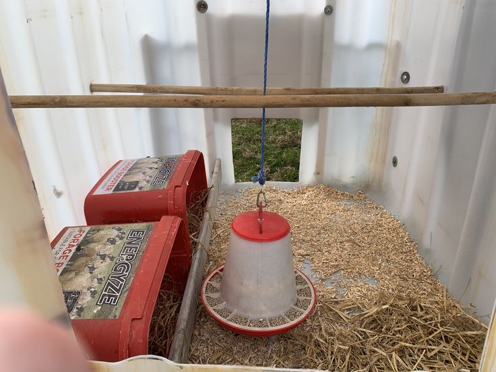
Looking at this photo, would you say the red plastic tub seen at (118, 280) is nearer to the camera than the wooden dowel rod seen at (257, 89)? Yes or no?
Yes
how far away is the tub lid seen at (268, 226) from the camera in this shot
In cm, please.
138.2
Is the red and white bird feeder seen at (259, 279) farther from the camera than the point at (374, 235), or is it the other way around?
point at (374, 235)
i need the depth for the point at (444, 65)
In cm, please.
164.6
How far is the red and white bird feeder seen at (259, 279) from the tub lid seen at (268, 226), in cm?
12.6
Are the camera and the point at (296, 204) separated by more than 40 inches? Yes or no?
Yes
